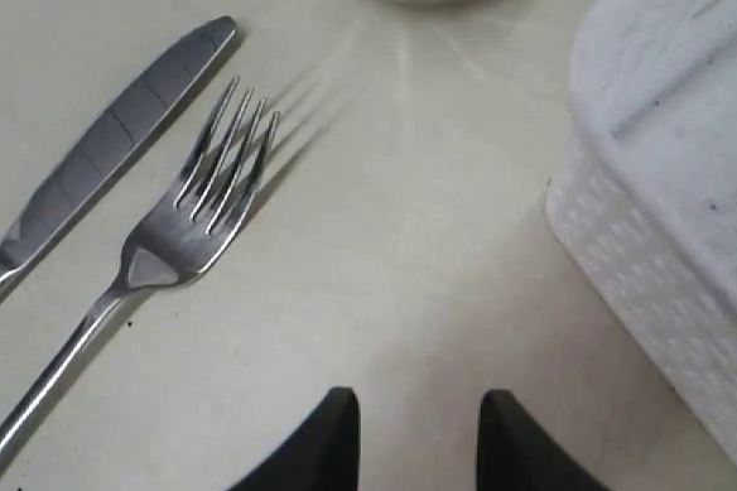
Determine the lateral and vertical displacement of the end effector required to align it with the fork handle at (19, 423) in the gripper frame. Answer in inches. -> 4.5 to the left and 1.2 down
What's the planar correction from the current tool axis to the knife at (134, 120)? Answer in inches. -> 3.2 to the left and 2.0 up
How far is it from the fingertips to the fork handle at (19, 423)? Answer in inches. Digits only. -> 5.2
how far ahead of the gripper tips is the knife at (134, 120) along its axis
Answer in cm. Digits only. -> 9.7
